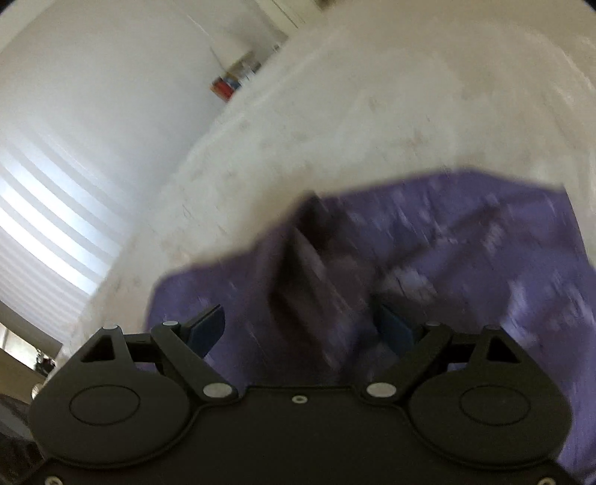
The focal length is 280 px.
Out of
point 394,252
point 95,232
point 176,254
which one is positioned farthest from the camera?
point 95,232

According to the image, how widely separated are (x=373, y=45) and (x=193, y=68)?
4.243 ft

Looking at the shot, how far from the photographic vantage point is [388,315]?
11.1 cm

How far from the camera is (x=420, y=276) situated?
0.413 feet

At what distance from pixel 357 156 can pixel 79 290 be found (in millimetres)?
1566

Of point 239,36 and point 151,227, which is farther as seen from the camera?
point 239,36

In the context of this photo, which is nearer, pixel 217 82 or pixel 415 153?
pixel 415 153

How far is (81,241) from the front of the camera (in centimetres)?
107.9

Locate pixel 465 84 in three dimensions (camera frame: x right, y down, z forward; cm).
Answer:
(15.5, -16.0, 19.9)

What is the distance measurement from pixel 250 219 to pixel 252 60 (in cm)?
137.0

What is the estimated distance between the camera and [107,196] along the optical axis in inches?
44.63

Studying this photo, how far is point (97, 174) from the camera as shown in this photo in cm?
107.8

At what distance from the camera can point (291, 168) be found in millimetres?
313

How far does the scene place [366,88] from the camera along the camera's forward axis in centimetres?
31.7

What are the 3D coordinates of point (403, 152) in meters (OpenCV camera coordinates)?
(0.082, -0.081, 0.210)

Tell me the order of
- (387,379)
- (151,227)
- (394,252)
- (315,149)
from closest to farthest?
1. (387,379)
2. (394,252)
3. (315,149)
4. (151,227)

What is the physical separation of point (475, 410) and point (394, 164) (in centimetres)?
19.8

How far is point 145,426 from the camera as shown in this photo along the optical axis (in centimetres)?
4.2

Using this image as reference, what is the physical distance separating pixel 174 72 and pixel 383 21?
1.251 m

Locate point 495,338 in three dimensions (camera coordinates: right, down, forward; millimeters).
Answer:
(63, 29, 72)

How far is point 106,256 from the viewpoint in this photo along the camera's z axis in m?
1.174

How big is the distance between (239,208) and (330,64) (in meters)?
0.365

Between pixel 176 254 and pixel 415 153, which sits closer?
pixel 415 153
